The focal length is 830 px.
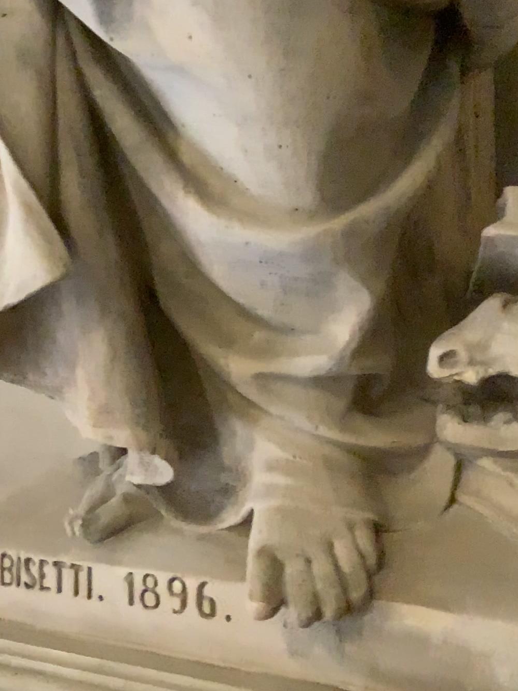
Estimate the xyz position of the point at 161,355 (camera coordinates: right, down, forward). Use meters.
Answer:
(-0.17, 0.02, 1.47)

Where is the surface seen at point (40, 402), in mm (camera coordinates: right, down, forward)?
(-668, 172, 2574)

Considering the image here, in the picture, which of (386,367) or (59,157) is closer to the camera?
(59,157)

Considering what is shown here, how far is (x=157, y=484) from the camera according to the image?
139 centimetres

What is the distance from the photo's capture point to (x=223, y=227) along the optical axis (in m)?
1.18

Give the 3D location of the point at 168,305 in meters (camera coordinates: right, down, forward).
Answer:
(-0.15, -0.07, 1.40)

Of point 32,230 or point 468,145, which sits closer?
point 32,230

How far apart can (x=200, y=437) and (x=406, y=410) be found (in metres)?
0.36

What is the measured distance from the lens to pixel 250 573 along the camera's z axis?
1.20 metres

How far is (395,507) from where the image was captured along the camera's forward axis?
4.41ft

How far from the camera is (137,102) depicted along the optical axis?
127 centimetres

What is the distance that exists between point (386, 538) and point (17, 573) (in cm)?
68

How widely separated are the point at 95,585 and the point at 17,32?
0.91m

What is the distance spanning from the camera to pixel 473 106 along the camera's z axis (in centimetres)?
166

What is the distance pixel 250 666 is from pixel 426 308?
668 mm

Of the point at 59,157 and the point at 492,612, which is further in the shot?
the point at 59,157

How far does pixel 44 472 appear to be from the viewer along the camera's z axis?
68.6 inches

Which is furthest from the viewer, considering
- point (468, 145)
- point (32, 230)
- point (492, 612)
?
point (468, 145)

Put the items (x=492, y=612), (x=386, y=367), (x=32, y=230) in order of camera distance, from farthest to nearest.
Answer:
(x=386, y=367) → (x=32, y=230) → (x=492, y=612)

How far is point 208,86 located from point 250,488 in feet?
2.10

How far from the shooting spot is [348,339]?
1.27 m

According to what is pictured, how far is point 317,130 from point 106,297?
0.41 metres

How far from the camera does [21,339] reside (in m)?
1.40
